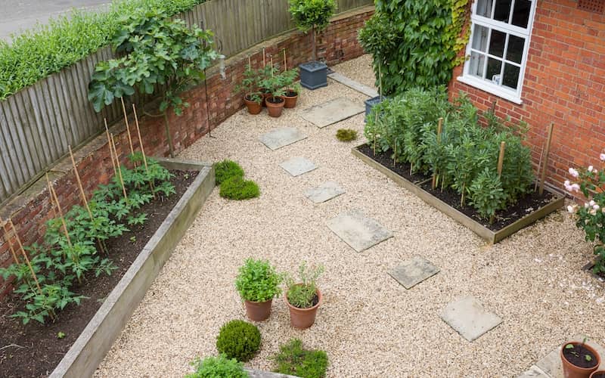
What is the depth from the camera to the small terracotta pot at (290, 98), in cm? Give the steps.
Edge pixels: (291, 89), (291, 108)
Actual size across the line of sight ≈ 35.8 cm
Size in the image = 108 - 89 = 19 px
Focal length ≈ 550 px
Depth = focal length · actual size / size in the image = 550 · 35.8 / 19 = 1036.3 cm
